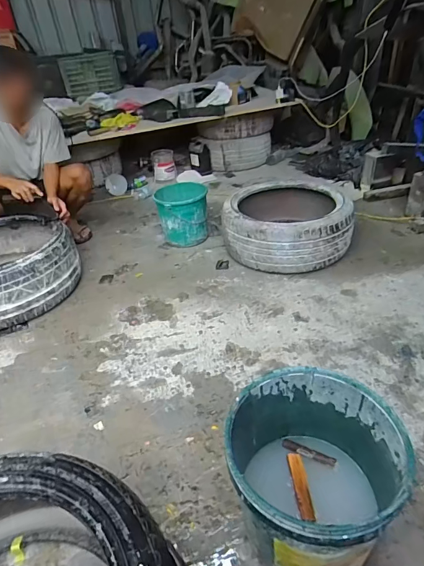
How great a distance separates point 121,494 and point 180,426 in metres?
0.402

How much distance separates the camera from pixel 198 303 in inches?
61.53

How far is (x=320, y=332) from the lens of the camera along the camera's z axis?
135.0 cm

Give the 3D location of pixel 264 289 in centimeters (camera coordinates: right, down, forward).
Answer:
(22.3, 2.8, 160.3)

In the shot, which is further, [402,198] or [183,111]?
[183,111]

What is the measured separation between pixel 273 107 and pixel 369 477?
2522 millimetres

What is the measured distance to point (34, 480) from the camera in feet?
2.352

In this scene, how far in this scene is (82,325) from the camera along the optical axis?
150.2 centimetres

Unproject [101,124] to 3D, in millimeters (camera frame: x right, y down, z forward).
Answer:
(-772, -1111, 2647)

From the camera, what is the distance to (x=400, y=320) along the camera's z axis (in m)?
1.347

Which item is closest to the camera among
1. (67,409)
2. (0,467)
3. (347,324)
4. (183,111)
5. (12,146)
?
(0,467)

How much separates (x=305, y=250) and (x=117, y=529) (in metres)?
1.229

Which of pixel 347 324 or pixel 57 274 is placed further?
pixel 57 274

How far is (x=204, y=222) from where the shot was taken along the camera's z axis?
1.974m

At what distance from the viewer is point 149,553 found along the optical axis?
0.594m

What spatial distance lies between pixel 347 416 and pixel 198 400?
1.591 feet

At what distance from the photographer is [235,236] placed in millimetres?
1688

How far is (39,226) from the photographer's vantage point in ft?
6.162

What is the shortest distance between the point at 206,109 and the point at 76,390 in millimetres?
1983

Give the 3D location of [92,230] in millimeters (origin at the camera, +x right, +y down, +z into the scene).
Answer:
(-733, -322, 2318)

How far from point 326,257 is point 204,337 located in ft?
2.151

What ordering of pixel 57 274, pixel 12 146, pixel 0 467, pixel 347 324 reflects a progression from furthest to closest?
pixel 12 146 → pixel 57 274 → pixel 347 324 → pixel 0 467
